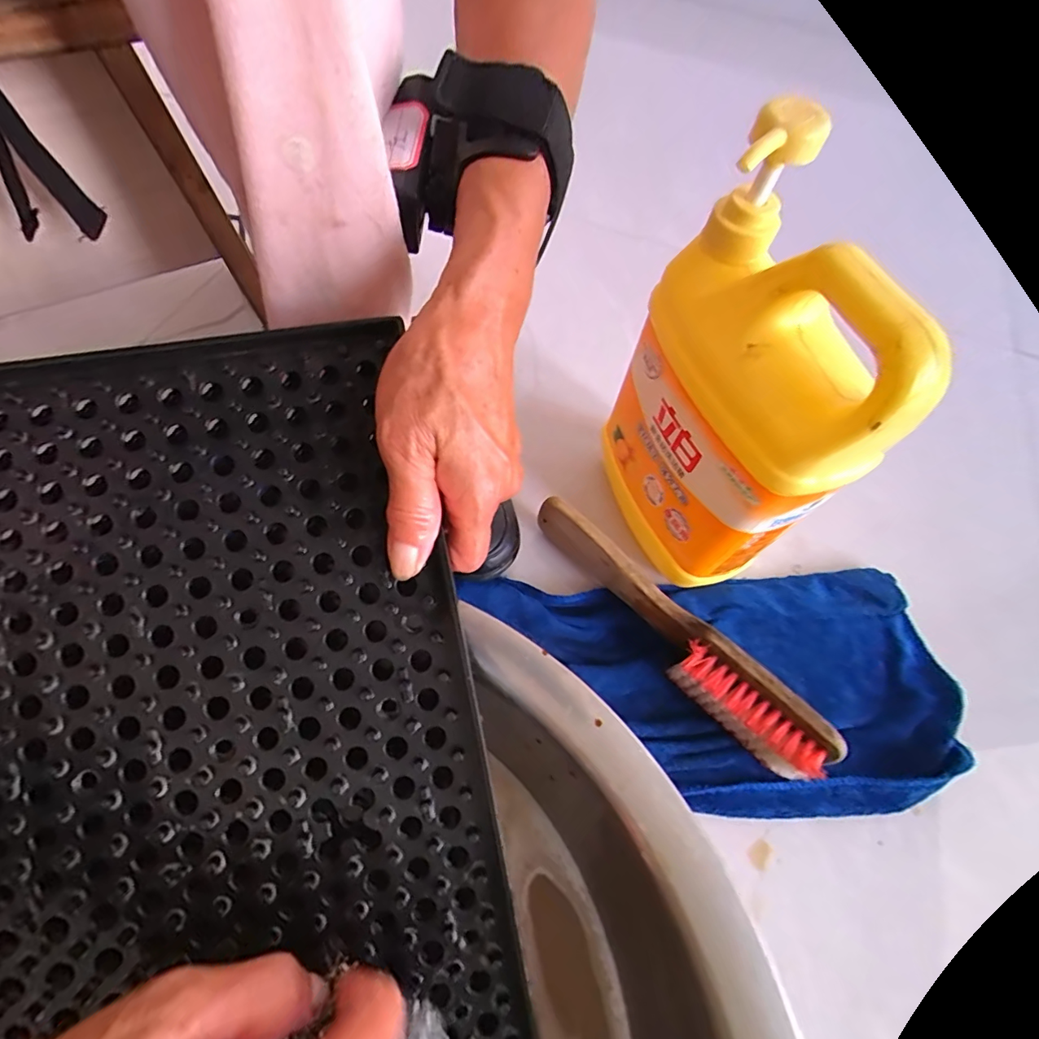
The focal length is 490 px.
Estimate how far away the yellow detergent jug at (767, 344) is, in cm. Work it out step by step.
Opposite edges: (628, 528), (921, 306)
Physical size across the view ≈ 21.5 cm
Apparent size = √((921 − 628)² + (528 − 306)²) = 368 px
Distance from the camera = focal length × physical size / apparent size = 490 × 21.5 / 368 = 28.6 cm
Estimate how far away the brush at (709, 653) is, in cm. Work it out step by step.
Opposite edges: (537, 516), (824, 768)
Physical size across the view ≈ 25.1 cm
Apparent size = √((824 − 537)² + (768 − 516)²) = 382 px
Distance from the camera = focal length × physical size / apparent size = 490 × 25.1 / 382 = 32.2 cm
